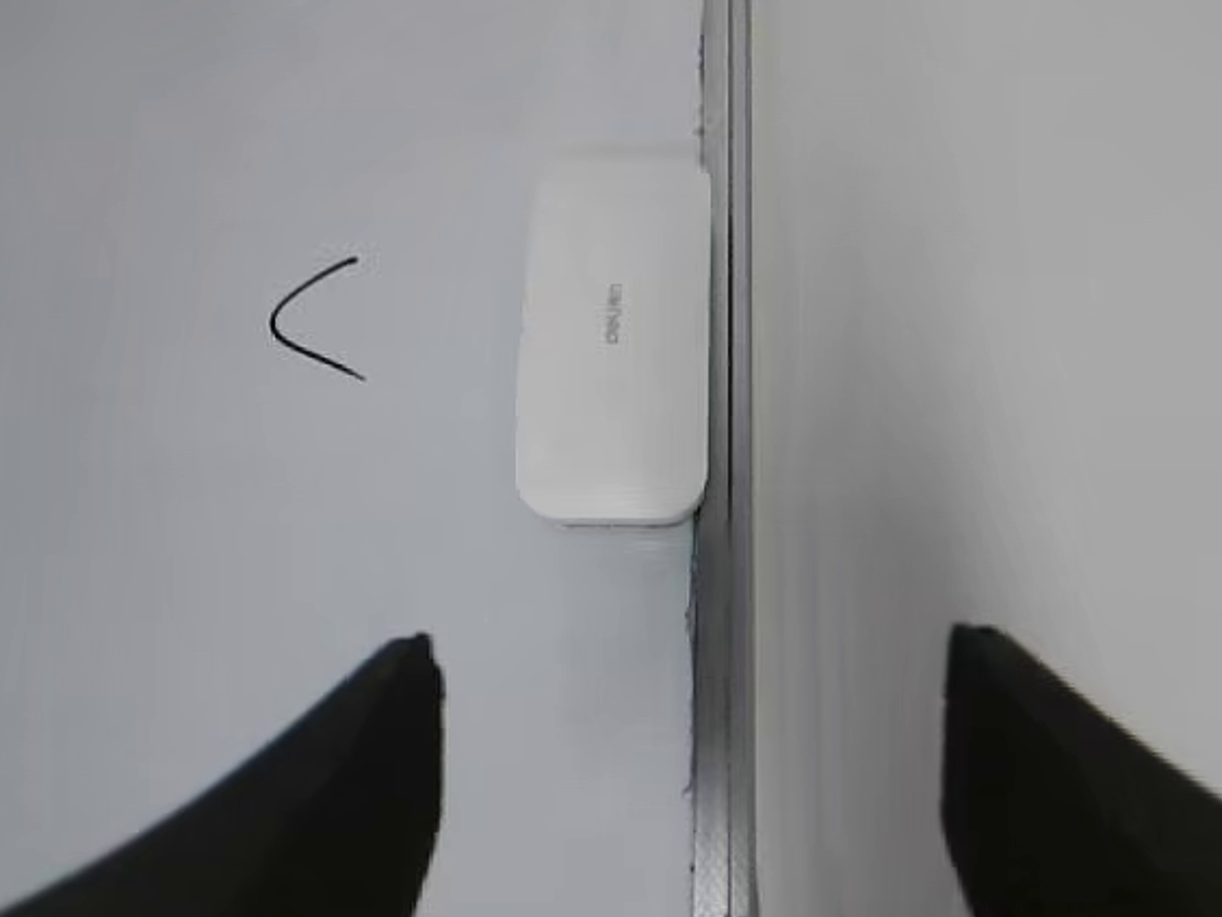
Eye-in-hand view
the eraser, width
I need it in millimeters. Roughly is fine. Reply in plain English.
Answer:
The eraser: about 64 millimetres.
